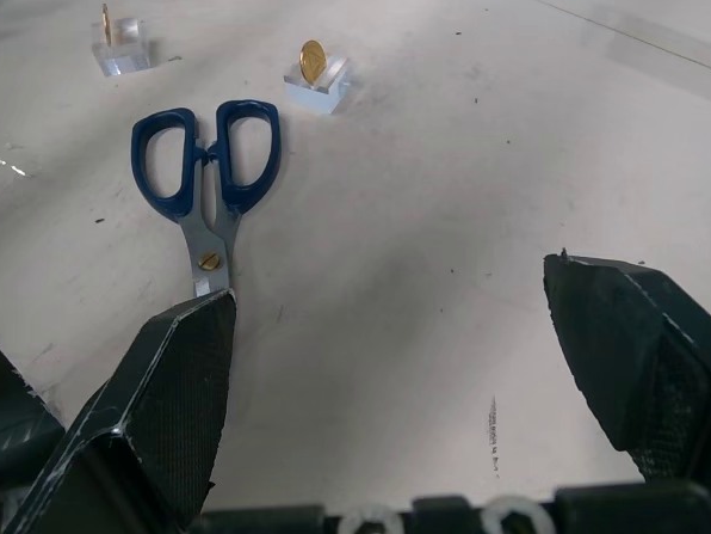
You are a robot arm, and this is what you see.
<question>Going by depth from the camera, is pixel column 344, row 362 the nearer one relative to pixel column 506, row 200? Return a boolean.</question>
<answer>true</answer>
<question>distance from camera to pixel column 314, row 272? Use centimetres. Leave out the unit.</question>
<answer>23</answer>
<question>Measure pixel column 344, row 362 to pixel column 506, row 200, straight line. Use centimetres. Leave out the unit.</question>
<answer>13</answer>
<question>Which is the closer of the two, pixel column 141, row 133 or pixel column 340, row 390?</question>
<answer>pixel column 340, row 390</answer>
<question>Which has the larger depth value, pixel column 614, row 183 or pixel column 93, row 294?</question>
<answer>pixel column 614, row 183</answer>
